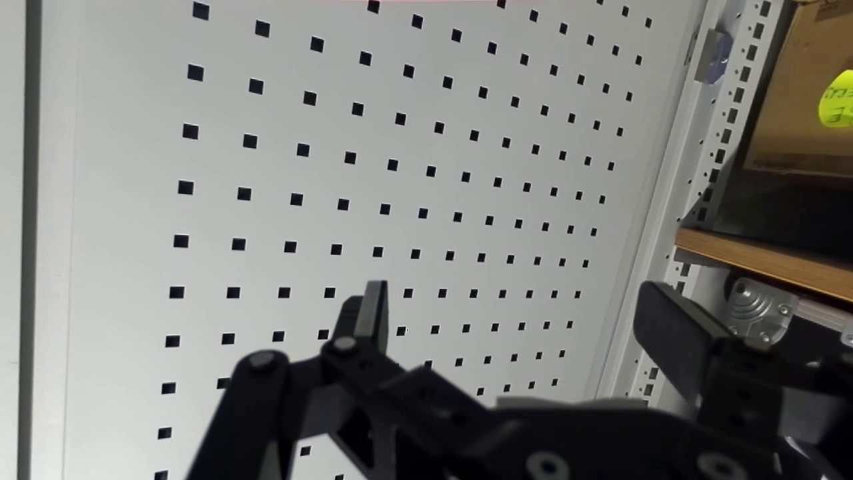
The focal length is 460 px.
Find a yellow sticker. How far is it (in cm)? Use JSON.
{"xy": [839, 99], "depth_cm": 47.5}
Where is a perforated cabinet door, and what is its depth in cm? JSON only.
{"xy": [460, 200], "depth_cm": 41.4}
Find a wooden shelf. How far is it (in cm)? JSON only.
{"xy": [766, 260], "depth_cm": 47.5}
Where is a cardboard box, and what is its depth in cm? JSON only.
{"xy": [794, 127], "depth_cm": 51.8}
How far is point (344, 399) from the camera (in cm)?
11.0
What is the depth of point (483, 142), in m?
0.411
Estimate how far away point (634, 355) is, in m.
0.596
